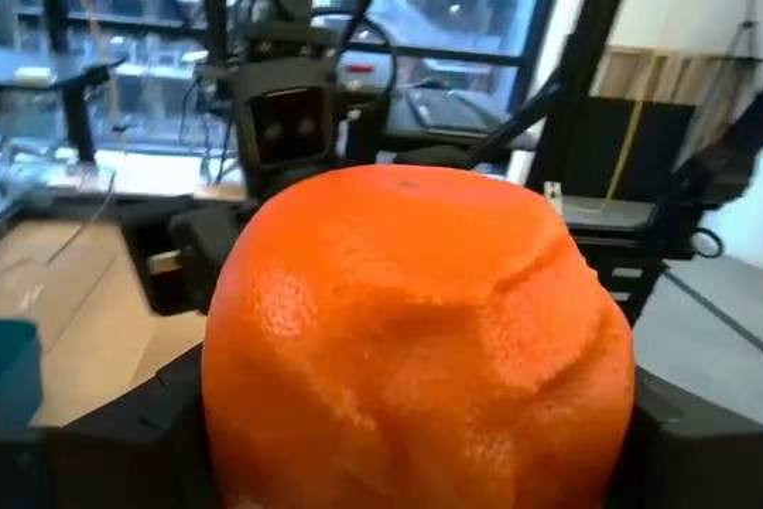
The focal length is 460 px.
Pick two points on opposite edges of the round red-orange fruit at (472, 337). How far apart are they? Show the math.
Actual span ≈ 6.6 cm
Endpoints: (205, 337), (629, 337)
Span in pixels = 629 - 205 = 424 px
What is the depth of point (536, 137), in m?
0.65
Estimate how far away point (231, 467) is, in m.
0.07
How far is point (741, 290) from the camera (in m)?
2.41
